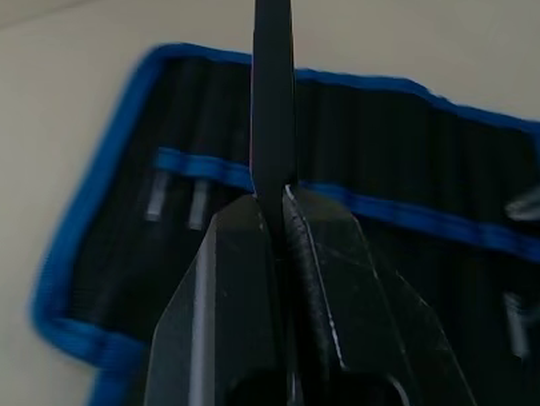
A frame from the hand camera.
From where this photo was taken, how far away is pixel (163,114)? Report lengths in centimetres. 22.9 centimetres or so.
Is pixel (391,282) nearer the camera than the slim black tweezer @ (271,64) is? yes
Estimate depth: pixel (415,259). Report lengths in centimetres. Somewhere near 21.7 centimetres.
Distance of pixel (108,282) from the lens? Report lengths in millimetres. The camera is 184 millimetres from pixel (108,282).
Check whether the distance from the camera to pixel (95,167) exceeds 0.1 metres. yes
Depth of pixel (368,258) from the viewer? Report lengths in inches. Depth: 2.8 inches.
